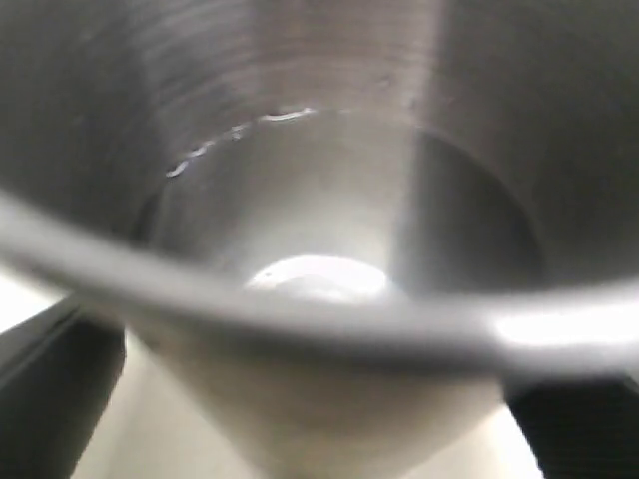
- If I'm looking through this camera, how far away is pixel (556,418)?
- 95 millimetres.
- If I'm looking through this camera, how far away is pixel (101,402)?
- 110 millimetres.
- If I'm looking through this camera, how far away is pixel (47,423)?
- 89 millimetres.
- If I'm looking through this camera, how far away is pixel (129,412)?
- 140 millimetres.
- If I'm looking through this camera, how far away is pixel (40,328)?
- 90 millimetres.
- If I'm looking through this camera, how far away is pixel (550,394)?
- 98 millimetres.
